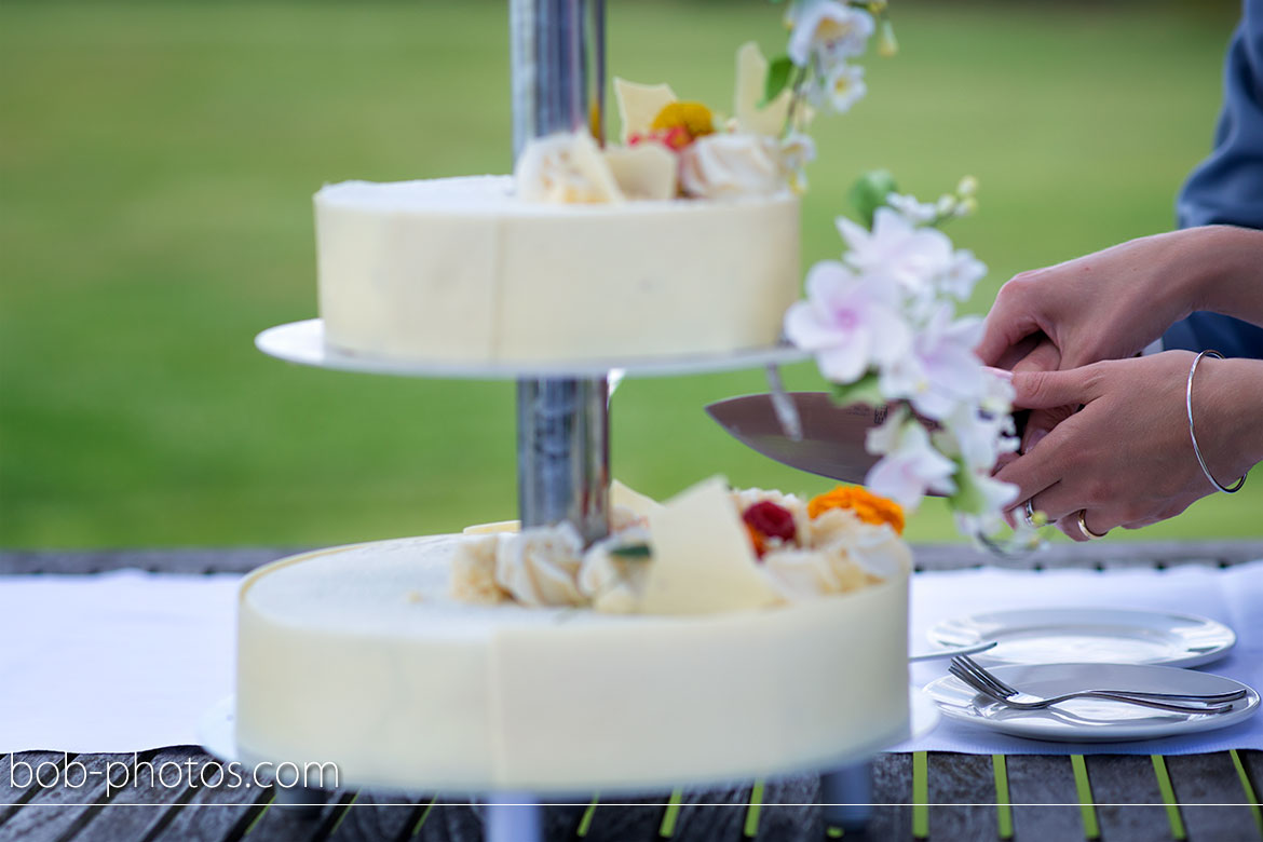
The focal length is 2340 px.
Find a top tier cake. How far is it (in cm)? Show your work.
Pixel: (581, 244)
Opposite edges: (320, 297), (797, 199)
Size in pixels = sqrt((797 - 320)^2 + (297 - 199)^2) = 487 px
Physical size ≈ 21.3 cm
Distance from the camera = focal length * physical size / size in pixels = 2340 * 21.3 / 487 = 102.3 cm
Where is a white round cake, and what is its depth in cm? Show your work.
Pixel: (549, 682)
Opposite edges: (242, 667), (904, 697)
Size in pixels = sqrt((904 - 242)^2 + (697 - 667)^2) = 663 px
Physical size ≈ 28.5 cm
Distance from the camera = focal length * physical size / size in pixels = 2340 * 28.5 / 663 = 100.6 cm
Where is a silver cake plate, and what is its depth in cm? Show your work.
Pixel: (341, 360)
Opposite edges: (254, 341), (800, 360)
Size in pixels = sqrt((800 - 254)^2 + (360 - 341)^2) = 546 px
Physical size ≈ 23.6 cm
Distance from the camera = focal length * physical size / size in pixels = 2340 * 23.6 / 546 = 101.1 cm
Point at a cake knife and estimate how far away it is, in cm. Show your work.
Pixel: (817, 431)
Opposite edges: (706, 410), (877, 457)
Size in pixels = sqrt((877 - 706)^2 + (457 - 410)^2) = 177 px
Physical size ≈ 9.6 cm
Distance from the camera = focal length * physical size / size in pixels = 2340 * 9.6 / 177 = 126.9 cm
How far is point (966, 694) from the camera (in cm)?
123.3
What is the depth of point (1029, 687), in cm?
123.7
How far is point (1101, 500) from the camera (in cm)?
134.4
